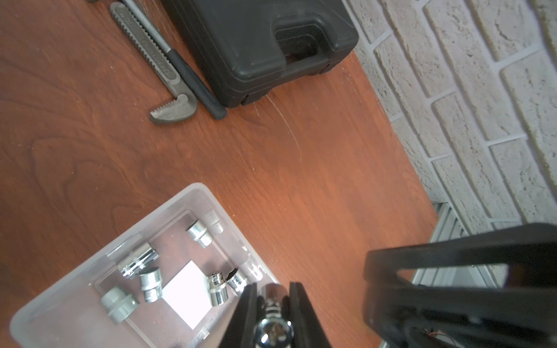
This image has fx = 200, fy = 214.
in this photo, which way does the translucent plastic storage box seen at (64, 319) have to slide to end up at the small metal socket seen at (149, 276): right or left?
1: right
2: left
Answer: 1
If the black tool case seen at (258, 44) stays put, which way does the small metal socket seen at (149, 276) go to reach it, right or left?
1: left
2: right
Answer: 2
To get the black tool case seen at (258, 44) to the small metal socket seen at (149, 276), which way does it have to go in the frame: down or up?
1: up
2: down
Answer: 2
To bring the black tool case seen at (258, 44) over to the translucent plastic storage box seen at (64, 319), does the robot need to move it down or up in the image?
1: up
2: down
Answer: 2
